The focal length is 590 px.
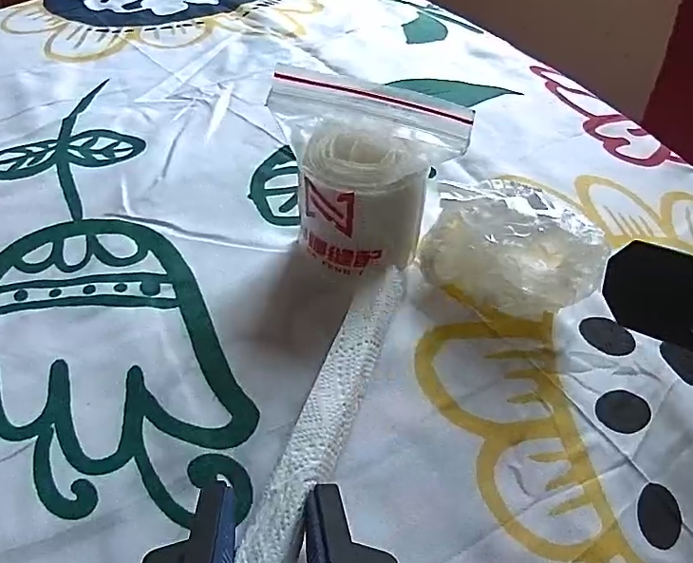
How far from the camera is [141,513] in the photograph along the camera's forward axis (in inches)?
4.82

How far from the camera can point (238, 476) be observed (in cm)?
13.3

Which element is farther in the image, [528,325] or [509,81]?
[509,81]

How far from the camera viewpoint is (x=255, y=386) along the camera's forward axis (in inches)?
5.99

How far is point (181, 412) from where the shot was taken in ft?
0.470

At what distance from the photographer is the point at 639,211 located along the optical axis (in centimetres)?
24.5

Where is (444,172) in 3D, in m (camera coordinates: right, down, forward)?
(0.041, -0.045, 0.235)

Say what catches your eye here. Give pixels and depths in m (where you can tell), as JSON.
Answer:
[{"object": "crumpled clear plastic wrap", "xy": [510, 253]}, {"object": "white roll", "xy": [364, 197], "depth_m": 0.159}, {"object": "long white textured strip", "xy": [341, 387], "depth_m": 0.145}]

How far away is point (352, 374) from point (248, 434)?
1.21 inches

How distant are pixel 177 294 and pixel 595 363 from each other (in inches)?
5.25

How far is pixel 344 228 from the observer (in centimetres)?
16.6

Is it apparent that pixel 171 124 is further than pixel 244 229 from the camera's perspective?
Yes

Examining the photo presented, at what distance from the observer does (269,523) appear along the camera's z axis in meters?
0.115

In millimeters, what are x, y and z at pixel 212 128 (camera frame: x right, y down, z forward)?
(-56, -66, 239)

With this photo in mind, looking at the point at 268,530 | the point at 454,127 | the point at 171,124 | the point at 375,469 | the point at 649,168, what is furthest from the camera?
the point at 649,168

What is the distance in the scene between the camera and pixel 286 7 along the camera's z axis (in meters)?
0.361

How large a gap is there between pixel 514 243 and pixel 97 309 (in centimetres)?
12.7

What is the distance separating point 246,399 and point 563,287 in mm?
103
